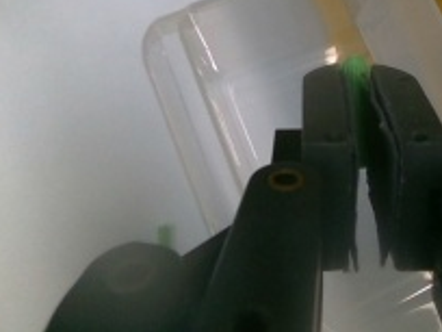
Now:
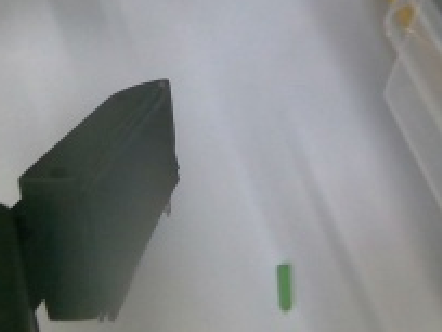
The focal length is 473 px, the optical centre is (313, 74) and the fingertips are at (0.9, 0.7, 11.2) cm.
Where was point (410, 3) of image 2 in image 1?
[160, 36]
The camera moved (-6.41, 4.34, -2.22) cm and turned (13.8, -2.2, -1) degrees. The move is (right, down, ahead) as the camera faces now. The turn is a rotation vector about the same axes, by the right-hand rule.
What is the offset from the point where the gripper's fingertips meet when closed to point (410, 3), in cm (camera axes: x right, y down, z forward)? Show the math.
Match in image 1: (160, 36)
Lens distortion: small
Corrected for the turn = (160, 36) rotated by (-13.8, 2.2, 1) degrees = (178, 148)
Parallax in x = 178 - 410 = -232 px
Pixels from centre = 178 - 313 = -135 px
Depth = (focal length * move right - pixels from centre * move ahead) / parallax = (473 * (-6.41) - (-135) * (-2.22)) / (-232) = (-3031.93 - 299.7) / (-232) = -3331.63 / (-232) = 14.4 cm
Right of the camera = (x - centre x) * depth / focal length = (410 - 313) * 14.4 / 473 = 3.0 cm
Down from the camera = (y - centre y) * depth / focal length = (3 - 74) * 14.4 / 473 = -2.2 cm
From the fingertips = (right, down, depth) - fingertips = (3.0, -2.2, 14.4) - (0.9, 0.7, 11.2) = (2.1, -2.9, 3.2) cm
If I closed now, would that point be between the fingertips? no
